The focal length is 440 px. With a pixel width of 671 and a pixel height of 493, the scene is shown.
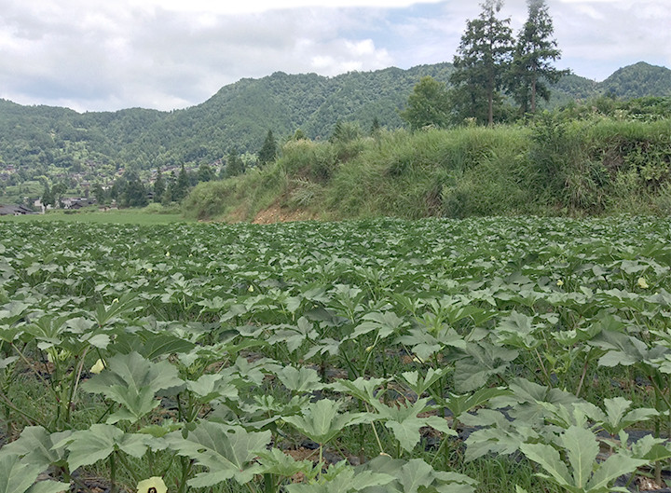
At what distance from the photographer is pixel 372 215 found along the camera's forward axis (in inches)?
580

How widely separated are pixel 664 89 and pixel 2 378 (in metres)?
76.8

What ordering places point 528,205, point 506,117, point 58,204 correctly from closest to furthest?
point 528,205 → point 506,117 → point 58,204

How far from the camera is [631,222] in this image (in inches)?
289

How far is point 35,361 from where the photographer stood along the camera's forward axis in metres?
2.77

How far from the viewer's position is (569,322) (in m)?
2.67

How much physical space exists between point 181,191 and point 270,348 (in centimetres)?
4937

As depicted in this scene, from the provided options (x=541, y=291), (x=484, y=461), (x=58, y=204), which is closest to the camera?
(x=484, y=461)

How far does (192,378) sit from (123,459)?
32cm

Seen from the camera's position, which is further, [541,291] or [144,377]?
[541,291]

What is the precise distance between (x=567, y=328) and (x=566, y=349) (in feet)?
3.01

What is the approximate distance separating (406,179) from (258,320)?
43.5 ft

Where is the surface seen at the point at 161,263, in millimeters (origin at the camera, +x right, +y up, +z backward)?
(-1718, -166, -4301)

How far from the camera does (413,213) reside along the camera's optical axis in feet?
46.4

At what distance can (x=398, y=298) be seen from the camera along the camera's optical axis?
195 cm

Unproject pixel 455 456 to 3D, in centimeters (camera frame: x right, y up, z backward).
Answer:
(45, -79, -164)

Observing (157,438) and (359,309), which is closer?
(157,438)

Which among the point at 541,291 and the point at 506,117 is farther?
the point at 506,117

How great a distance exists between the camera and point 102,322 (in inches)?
65.8

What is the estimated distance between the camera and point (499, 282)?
2.79 metres

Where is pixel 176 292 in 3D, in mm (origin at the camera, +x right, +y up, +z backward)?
(-954, -274, -2611)

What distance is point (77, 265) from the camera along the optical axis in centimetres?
419

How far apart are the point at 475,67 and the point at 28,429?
41788mm
